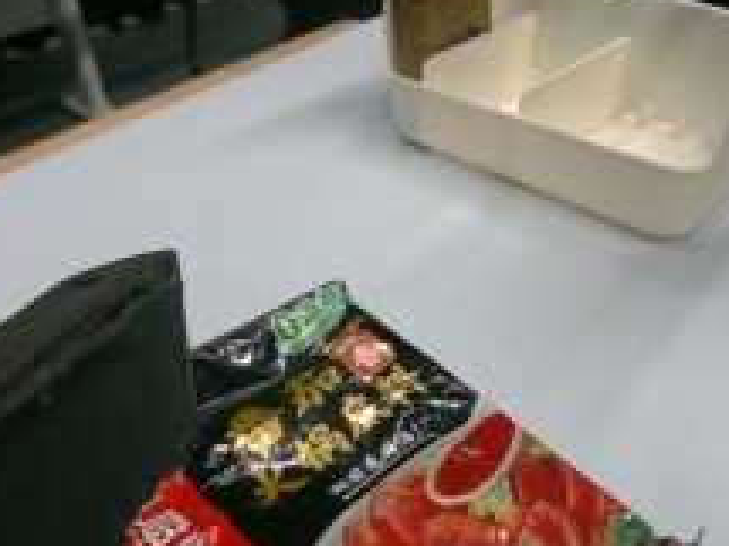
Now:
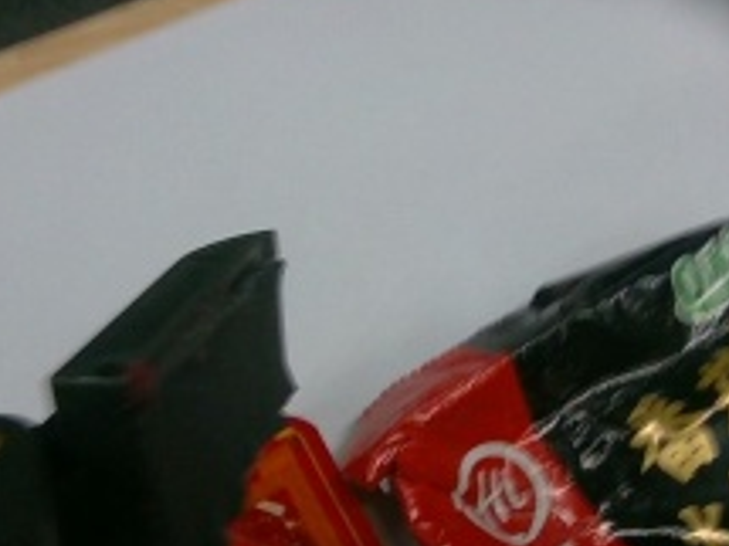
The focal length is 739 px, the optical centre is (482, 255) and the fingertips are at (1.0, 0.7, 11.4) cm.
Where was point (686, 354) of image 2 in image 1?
[284, 375]
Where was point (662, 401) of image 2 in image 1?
[254, 409]
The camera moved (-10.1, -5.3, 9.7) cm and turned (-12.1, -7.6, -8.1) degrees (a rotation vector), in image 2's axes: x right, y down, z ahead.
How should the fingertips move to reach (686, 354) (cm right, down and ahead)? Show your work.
In image 1: (284, 375)
Lens distortion: small
Corrected for the turn = (284, 375) rotated by (12.1, 7.6, 8.1) degrees = (384, 196)
Disparity in x = 384 - 686 = -302 px
Pixels from centre = 384 - 482 = -98 px
Depth = (focal length * move right - pixels from centre * move ahead) / disparity = (739 * (-10.1) - (-98) * 9.7) / (-302) = (-7463.9 - (-950.6)) / (-302) = -6513.3 / (-302) = 21.6 cm
Right of the camera = (x - centre x) * depth / focal length = (686 - 482) * 21.6 / 739 = 6.0 cm
Down from the camera = (y - centre y) * depth / focal length = (354 - 255) * 21.6 / 739 = 2.9 cm
From the fingertips = (right, down, depth) - fingertips = (6.0, 2.9, 21.6) - (1.0, 0.7, 11.4) = (5.0, 2.2, 10.2) cm
Between the fingers? no
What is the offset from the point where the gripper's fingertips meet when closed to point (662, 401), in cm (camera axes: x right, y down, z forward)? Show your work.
In image 1: (254, 409)
Lens distortion: small
Corrected for the turn = (254, 409) rotated by (12.1, 7.6, 8.1) degrees = (353, 224)
Disparity in x = 353 - 662 = -309 px
Pixels from centre = 353 - 482 = -129 px
Depth = (focal length * move right - pixels from centre * move ahead) / disparity = (739 * (-10.1) - (-129) * 9.7) / (-309) = (-7463.9 - (-1251.3)) / (-309) = -6212.6 / (-309) = 20.1 cm
Right of the camera = (x - centre x) * depth / focal length = (662 - 482) * 20.1 / 739 = 4.9 cm
Down from the camera = (y - centre y) * depth / focal length = (401 - 255) * 20.1 / 739 = 4.0 cm
From the fingertips = (right, down, depth) - fingertips = (4.9, 4.0, 20.1) - (1.0, 0.7, 11.4) = (3.9, 3.3, 8.7) cm
Between the fingers? no
